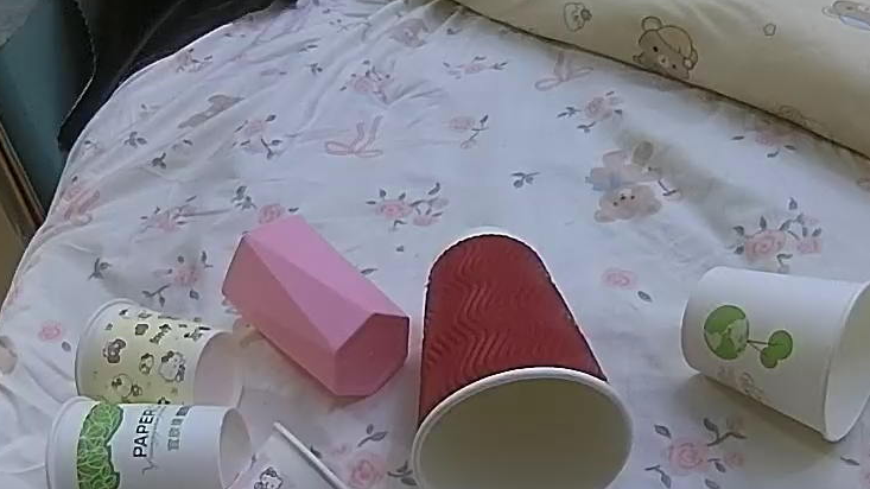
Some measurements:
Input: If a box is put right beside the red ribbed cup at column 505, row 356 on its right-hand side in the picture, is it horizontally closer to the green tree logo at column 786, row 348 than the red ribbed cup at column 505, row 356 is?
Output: yes
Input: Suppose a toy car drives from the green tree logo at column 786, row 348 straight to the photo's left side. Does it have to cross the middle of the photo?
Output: yes
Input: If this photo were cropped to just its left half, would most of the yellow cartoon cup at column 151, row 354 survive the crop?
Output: yes
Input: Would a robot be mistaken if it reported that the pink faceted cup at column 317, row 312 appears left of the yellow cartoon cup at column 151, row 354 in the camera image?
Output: yes
